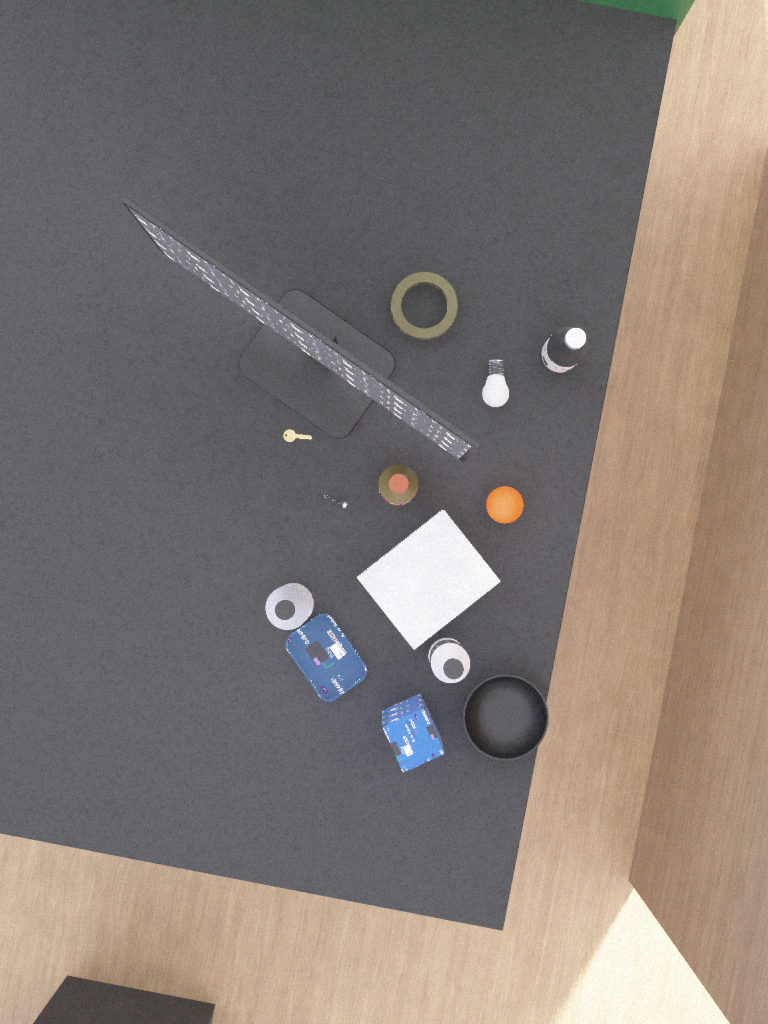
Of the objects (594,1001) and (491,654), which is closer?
(491,654)

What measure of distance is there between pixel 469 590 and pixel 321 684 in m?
0.30

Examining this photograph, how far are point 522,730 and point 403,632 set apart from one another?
269 millimetres

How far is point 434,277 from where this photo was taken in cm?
236.4

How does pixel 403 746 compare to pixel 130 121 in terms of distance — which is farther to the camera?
pixel 130 121

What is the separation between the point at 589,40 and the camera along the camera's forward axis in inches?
94.26

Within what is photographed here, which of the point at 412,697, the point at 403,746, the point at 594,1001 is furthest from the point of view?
the point at 594,1001

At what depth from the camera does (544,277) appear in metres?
2.39

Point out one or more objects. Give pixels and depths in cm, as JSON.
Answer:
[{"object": "bowl", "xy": [505, 717], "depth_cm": 237.4}, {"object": "monitor", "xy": [297, 368], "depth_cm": 237.6}]

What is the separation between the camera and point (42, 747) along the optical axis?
7.797ft

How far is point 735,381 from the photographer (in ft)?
9.57

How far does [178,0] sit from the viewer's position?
94.29 inches

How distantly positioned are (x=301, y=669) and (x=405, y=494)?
34.3cm

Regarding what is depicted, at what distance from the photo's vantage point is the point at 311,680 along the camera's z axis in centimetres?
237.5

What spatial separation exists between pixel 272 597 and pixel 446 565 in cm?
28.1

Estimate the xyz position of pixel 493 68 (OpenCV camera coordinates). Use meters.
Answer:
(0.180, -0.729, 2.393)

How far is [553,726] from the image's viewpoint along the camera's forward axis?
3.02 metres

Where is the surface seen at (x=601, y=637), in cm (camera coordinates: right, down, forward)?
(45.2, 26.1, 302.4)
